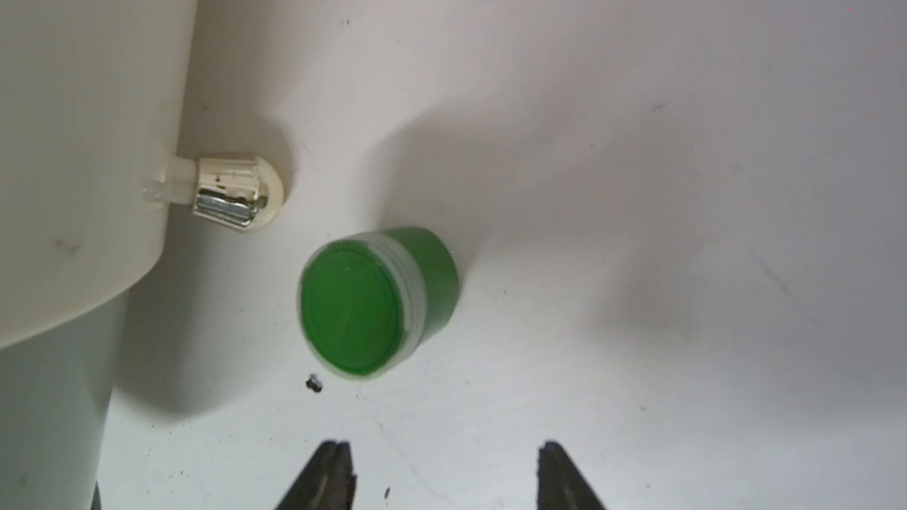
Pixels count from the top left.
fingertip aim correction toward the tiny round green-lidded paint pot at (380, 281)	1 cm left, 3 cm up
